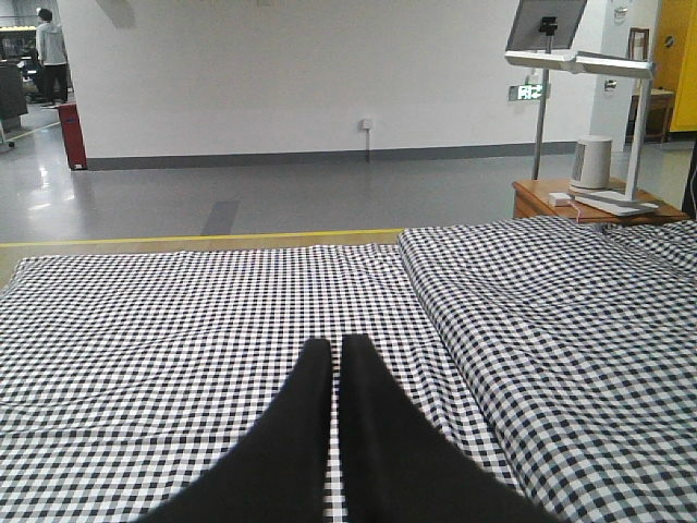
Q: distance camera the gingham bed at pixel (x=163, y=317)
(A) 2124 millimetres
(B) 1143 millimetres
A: B
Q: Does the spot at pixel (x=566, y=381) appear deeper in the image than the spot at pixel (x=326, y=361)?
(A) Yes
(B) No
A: A
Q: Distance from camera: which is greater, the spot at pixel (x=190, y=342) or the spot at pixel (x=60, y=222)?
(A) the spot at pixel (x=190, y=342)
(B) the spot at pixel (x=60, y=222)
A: B
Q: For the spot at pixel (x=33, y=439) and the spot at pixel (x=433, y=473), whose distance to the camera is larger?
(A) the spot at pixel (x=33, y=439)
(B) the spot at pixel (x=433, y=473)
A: A
